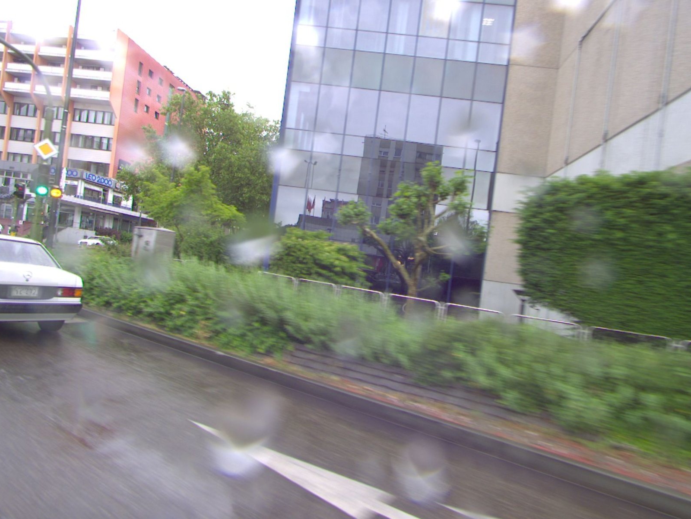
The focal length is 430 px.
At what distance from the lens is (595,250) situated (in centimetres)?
814

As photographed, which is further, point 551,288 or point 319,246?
point 319,246

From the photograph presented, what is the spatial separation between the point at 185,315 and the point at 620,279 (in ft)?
26.2

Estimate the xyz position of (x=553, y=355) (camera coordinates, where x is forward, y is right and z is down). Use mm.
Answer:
(4892, 2454, 1084)

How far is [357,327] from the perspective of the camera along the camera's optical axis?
20.3ft

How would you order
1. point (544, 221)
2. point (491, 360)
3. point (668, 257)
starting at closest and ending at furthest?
point (491, 360) → point (668, 257) → point (544, 221)

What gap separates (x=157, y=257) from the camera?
31.6 ft

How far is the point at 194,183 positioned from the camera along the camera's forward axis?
672 inches

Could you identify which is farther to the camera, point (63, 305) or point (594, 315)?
point (594, 315)

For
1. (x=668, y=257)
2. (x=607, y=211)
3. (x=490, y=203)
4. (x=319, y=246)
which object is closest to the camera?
(x=668, y=257)

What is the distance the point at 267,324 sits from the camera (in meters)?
6.58

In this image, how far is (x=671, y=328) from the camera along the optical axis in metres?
7.51

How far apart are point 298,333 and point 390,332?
136 centimetres

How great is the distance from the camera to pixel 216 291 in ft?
25.2

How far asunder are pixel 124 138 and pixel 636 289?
73.0 metres

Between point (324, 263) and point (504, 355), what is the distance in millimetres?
7469

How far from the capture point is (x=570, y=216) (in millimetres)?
8480

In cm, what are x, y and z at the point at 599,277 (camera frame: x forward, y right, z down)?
(809, 494, 33)

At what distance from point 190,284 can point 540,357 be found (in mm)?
5817

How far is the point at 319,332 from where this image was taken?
6.14m

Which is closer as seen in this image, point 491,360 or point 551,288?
point 491,360

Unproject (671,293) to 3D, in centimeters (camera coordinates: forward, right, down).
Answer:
(753, 595, 60)

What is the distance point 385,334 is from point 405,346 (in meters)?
0.32
